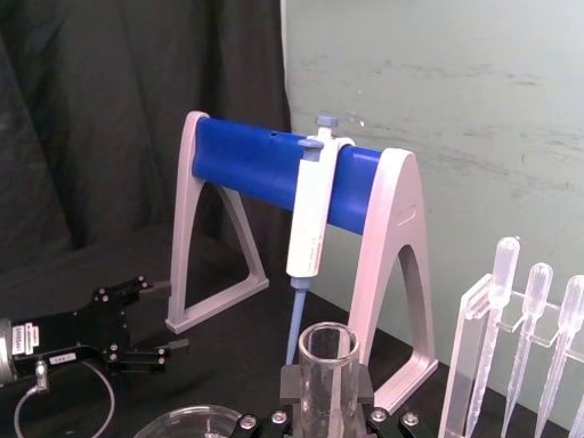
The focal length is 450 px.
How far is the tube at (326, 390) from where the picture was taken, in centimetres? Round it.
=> 13 centimetres
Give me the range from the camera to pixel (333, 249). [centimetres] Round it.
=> 108 centimetres
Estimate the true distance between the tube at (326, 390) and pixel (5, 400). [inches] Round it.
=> 20 inches
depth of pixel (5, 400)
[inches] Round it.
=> 19 inches
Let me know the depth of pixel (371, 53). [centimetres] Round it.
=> 82 centimetres
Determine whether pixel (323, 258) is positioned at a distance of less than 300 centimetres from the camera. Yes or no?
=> yes
